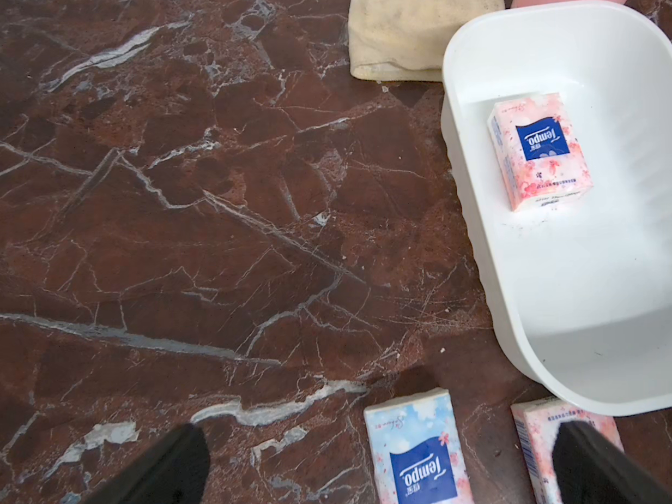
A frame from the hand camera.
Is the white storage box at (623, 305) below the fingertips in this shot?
no
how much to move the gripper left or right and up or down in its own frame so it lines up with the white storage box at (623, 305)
174 mm right; 72 mm down
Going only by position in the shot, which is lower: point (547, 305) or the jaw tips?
the jaw tips
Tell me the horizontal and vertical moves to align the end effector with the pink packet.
22 mm right; 114 mm down
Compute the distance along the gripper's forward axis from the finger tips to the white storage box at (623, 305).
~149 mm
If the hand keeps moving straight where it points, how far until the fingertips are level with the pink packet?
~62 mm
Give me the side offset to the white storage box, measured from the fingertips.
174 mm right
